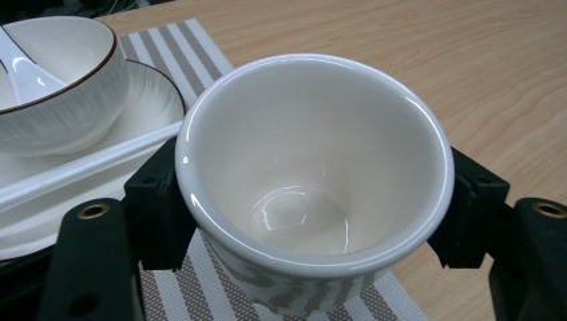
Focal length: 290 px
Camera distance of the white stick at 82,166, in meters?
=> 0.178 m.
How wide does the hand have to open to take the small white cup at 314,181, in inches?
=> 2.9 in.
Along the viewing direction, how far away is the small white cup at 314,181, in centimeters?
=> 13.0 cm.
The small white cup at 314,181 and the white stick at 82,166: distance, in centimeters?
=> 14.6 cm.
